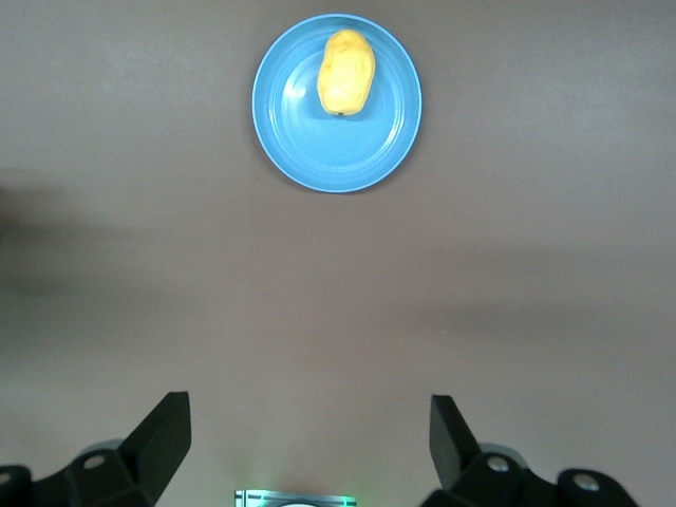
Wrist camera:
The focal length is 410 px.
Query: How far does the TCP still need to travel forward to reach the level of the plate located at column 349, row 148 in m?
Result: Roughly 0.362 metres ahead of the tips.
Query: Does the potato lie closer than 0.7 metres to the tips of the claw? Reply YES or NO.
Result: YES.
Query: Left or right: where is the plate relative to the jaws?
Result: The plate? right.
